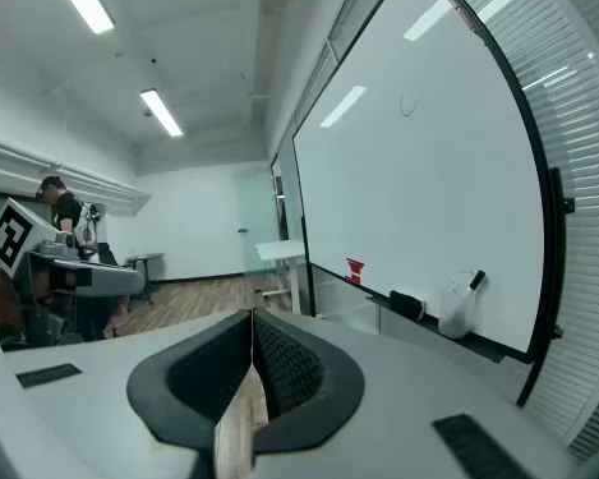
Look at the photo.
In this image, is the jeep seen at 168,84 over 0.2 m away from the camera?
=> No jeep visible.
